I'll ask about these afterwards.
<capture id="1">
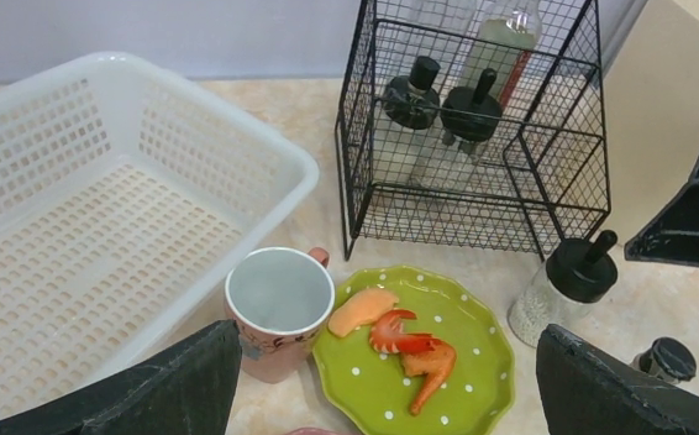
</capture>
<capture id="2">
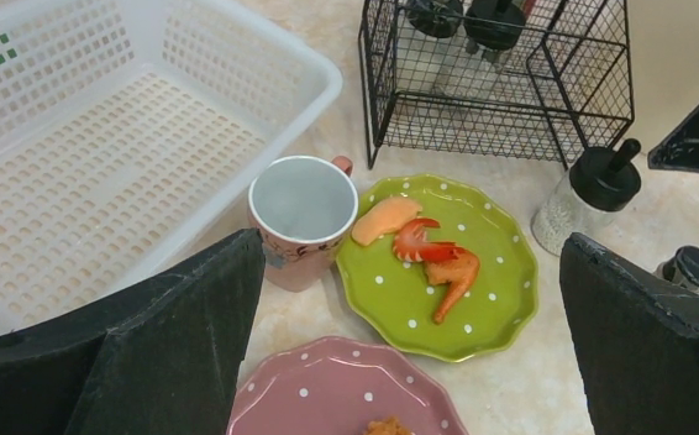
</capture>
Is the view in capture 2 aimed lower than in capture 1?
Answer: yes
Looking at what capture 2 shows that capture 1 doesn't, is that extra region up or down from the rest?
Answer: down
